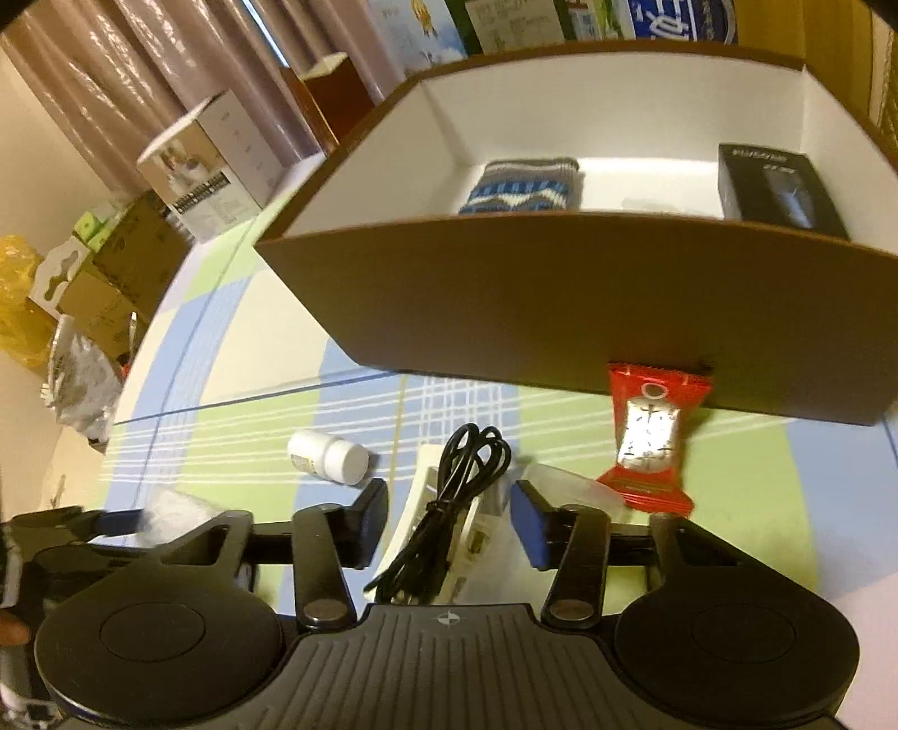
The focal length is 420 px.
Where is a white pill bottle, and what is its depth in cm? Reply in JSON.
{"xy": [331, 457], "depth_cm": 23.0}
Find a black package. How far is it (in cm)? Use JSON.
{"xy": [762, 183], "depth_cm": 19.0}
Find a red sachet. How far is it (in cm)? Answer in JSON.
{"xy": [653, 401], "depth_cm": 17.1}
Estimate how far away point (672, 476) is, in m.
0.16
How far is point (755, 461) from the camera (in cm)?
16.6
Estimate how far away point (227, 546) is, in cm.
7.1
